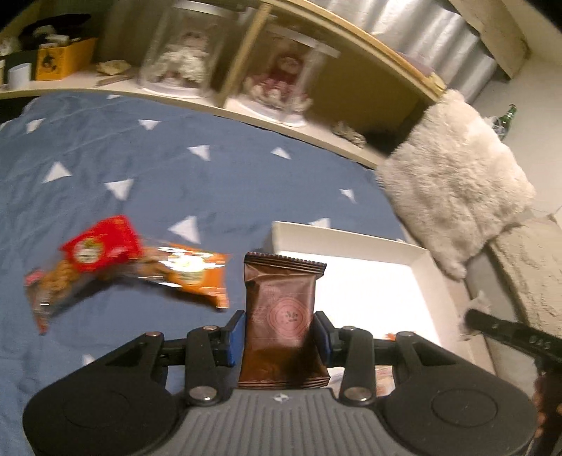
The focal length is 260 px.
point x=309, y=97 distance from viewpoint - 55.4 centimeters
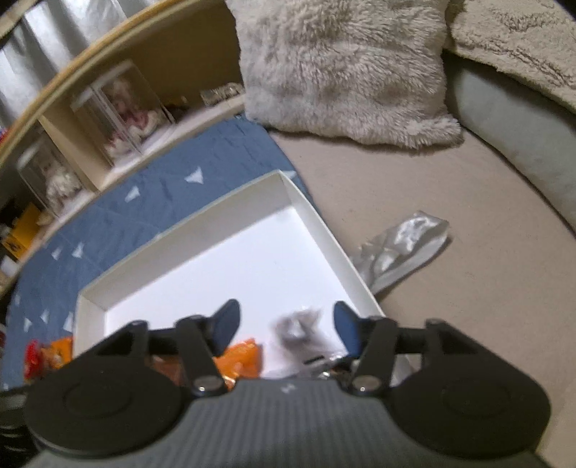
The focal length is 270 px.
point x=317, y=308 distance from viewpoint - 23.4 centimeters
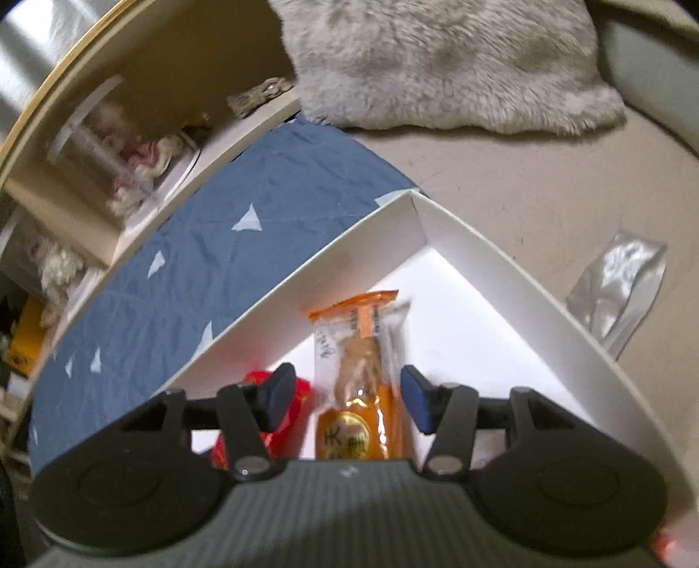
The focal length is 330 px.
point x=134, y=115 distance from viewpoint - 37.0 centimeters
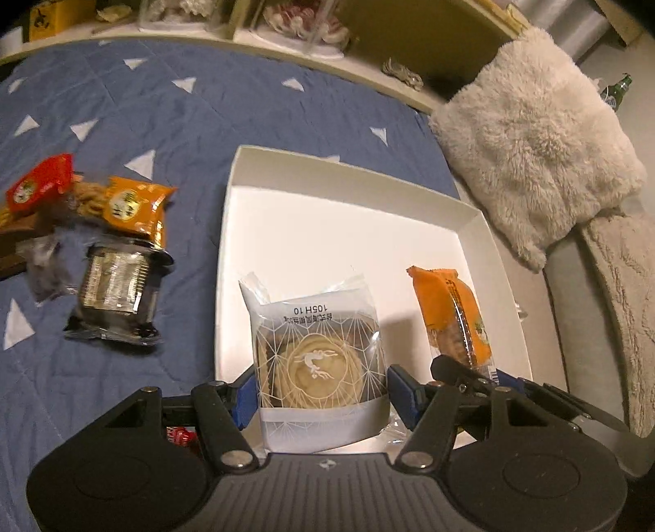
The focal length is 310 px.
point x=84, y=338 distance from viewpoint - 18.2 centimeters
